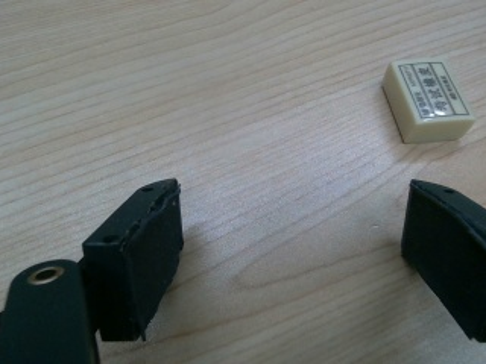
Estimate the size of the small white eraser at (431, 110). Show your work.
Actual size: about 3.4 cm
Opposite edges: (412, 59), (443, 140)
Size in the image = sqrt((443 - 412)^2 + (140 - 59)^2) = 87 px
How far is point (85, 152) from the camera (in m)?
0.123
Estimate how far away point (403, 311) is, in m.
0.097
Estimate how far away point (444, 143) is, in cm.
12.5
